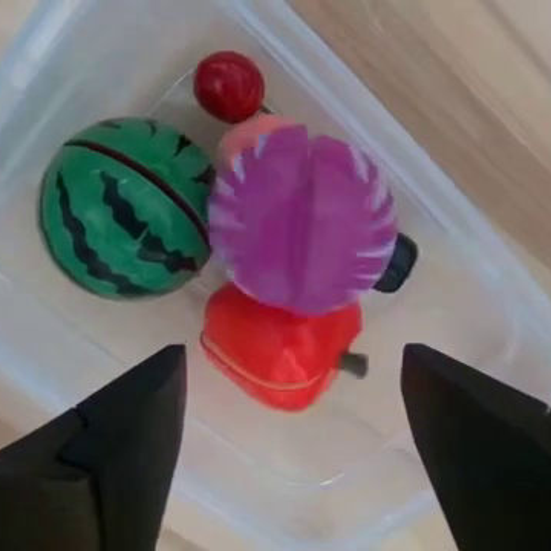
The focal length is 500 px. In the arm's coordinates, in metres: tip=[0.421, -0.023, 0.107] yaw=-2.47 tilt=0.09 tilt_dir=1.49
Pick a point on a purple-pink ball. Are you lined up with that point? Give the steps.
Purple-pink ball: at (302, 218)
Spot straight below the gripper: (301, 288)
Gap right in the picture ≈ -0.001 m
Gap up in the picture ≈ 0.021 m
Picture right, in the arm's axes = (cos(yaw), sin(yaw)) = (cos(-2.47), sin(-2.47)) = (-0.783, -0.622)
Picture up, in the arm's axes = (-sin(yaw), cos(yaw)) = (0.622, -0.783)
Move = gap right × picture right + gap up × picture up = -0.001 × (-0.783, -0.622) + 0.021 × (0.622, -0.783) = (0.014, -0.016) m
Target = tip + move = (0.421, -0.023) + (0.014, -0.016) = (0.435, -0.039) m
Distance to move = √(0.014² + (-0.016)²) = 0.021 m
Lined up (within 0.02 m)? 0.021 ≥ 0.02, so no
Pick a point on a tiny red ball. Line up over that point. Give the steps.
Tiny red ball: at (228, 84)
Spot straight below the gripper: (301, 288)
Gap right in the picture ≈ -0.027 m
Gap up in the picture ≈ 0.052 m
Picture right, in the arm's axes = (cos(yaw), sin(yaw)) = (cos(-2.47), sin(-2.47)) = (-0.783, -0.622)
Picture up, in the arm's axes = (-sin(yaw), cos(yaw)) = (0.622, -0.783)
Move = gap right × picture right + gap up × picture up = -0.027 × (-0.783, -0.622) + 0.052 × (0.622, -0.783) = (0.053, -0.024) m
Target = tip + move = (0.421, -0.023) + (0.053, -0.024) = (0.474, -0.047) m
Distance to move = √(0.053² + (-0.024)²) = 0.058 m
Lined up to begin with (within 0.02 m)? 0.058 ≥ 0.02, so no
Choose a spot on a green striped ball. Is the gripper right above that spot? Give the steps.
Green striped ball: at (121, 207)
Spot straight below the gripper: (301, 288)
Gap right in the picture ≈ -0.053 m
Gap up in the picture ≈ 0.022 m
Picture right, in the arm's axes = (cos(yaw), sin(yaw)) = (cos(-2.47), sin(-2.47)) = (-0.783, -0.622)
Picture up, in the arm's axes = (-sin(yaw), cos(yaw)) = (0.622, -0.783)
Move = gap right × picture right + gap up × picture up = -0.053 × (-0.783, -0.622) + 0.022 × (0.622, -0.783) = (0.055, 0.016) m
Target = tip + move = (0.421, -0.023) + (0.055, 0.016) = (0.476, -0.007) m
Distance to move = √(0.055² + 0.016²) = 0.057 m
Lined up (within 0.02 m)? 0.057 ≥ 0.02, so no
